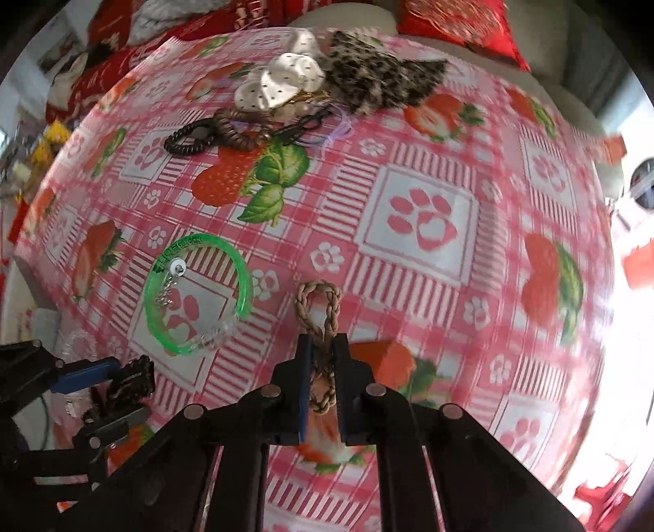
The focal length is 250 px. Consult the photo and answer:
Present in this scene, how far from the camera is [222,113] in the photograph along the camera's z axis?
162 mm

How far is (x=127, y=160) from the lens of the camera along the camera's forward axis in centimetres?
19.1

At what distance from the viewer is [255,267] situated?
0.15 metres

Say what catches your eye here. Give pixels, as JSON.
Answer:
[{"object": "tablecloth", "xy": [551, 262]}, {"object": "braided brown hair tie", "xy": [320, 310]}]

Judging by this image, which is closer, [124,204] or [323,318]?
[323,318]

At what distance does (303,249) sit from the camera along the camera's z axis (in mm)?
151

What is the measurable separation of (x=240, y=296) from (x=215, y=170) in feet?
0.36

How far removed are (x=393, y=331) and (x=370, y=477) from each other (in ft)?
0.30

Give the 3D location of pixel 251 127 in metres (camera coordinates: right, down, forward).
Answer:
(-0.058, -0.126, 0.177)

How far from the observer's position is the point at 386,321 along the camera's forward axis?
13.6 cm

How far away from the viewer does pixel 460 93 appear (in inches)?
7.22

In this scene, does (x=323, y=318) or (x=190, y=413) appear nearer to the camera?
(x=190, y=413)

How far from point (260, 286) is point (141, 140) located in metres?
0.24

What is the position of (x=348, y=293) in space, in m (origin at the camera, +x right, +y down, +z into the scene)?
(0.015, 0.008, 0.142)

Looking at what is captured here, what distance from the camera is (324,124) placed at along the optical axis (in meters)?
0.17

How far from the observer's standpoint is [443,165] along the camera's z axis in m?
0.16

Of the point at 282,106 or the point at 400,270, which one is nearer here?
the point at 400,270

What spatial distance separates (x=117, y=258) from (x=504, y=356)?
0.976 feet
